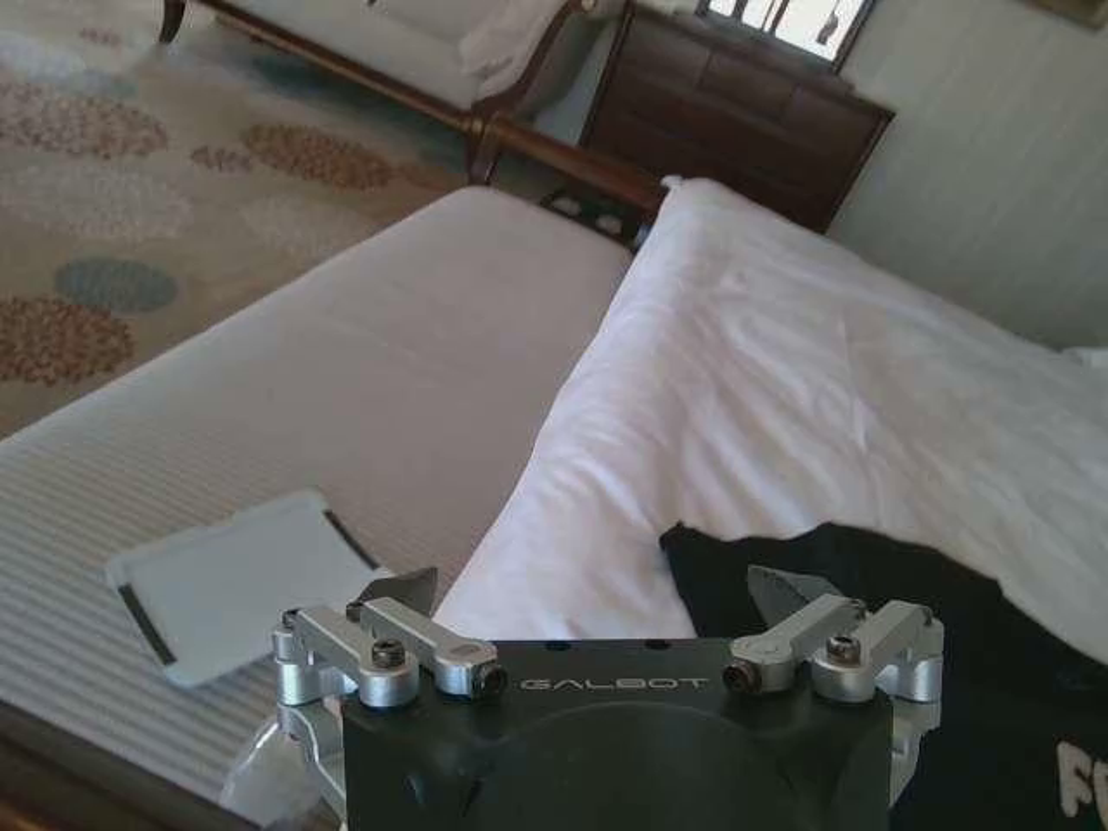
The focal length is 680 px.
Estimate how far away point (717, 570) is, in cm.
53.2
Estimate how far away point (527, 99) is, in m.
2.838
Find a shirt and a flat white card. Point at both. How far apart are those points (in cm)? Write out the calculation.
Shirt: pixel (970, 674), depth ≈ 54.1 cm
Flat white card: pixel (236, 580), depth ≈ 57.6 cm
Difference in the image plane ≈ 60.6 cm
Depth difference = 57.6 − 54.1 = 3.5 cm
Straight-line distance = √(difference in the image plane² + depth difference²) = √(60.6² + 3.5²) = 60.7 cm
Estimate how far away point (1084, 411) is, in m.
1.234
